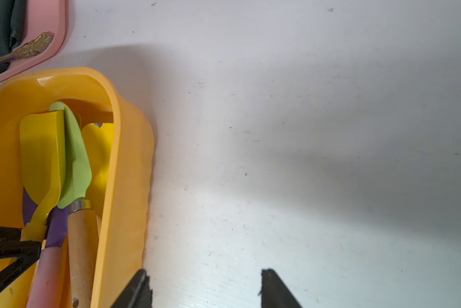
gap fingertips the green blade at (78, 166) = 16.3 centimetres
